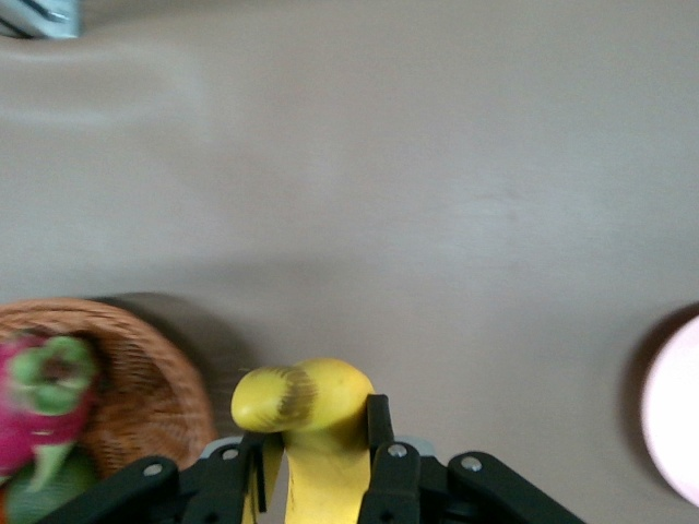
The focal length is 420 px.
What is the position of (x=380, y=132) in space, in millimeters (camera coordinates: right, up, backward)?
(27, 123, -395)

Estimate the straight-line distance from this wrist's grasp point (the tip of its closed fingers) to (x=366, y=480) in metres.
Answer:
0.027

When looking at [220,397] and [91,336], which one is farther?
[220,397]

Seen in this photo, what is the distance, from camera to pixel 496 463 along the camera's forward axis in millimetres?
110

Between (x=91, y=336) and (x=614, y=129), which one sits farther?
(x=614, y=129)

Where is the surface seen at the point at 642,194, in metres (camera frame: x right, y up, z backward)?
(0.270, 0.064, -0.389)

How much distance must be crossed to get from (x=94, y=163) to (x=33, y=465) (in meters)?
0.266

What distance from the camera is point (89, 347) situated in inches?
13.55

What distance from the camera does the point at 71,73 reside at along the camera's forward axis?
40.2cm

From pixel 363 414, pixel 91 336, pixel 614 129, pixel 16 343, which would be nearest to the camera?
pixel 363 414

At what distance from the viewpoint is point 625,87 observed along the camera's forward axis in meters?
0.387

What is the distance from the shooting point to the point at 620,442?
394 millimetres

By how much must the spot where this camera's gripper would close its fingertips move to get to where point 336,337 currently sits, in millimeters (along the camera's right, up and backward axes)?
(-4, -11, -238)

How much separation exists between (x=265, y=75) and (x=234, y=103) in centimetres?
3.9

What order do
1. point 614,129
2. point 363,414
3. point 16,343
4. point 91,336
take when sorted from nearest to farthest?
point 363,414
point 16,343
point 91,336
point 614,129

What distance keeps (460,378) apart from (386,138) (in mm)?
237

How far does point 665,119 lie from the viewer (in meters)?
0.387

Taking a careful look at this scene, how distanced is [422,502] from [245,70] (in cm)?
39.8

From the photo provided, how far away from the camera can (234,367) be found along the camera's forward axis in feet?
1.324

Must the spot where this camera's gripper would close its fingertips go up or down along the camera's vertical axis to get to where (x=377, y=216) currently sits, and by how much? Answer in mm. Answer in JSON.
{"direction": "up", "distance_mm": 104}

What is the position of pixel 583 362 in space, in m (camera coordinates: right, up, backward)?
(0.218, -0.093, -0.394)

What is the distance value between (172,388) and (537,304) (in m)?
0.338

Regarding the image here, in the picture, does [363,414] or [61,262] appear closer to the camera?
[363,414]

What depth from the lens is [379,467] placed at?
0.110 m

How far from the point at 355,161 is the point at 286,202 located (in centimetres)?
7.6

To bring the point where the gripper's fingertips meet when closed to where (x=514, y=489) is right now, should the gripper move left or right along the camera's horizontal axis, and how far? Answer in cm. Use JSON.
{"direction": "right", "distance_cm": 4.9}

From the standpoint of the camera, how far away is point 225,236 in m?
0.402
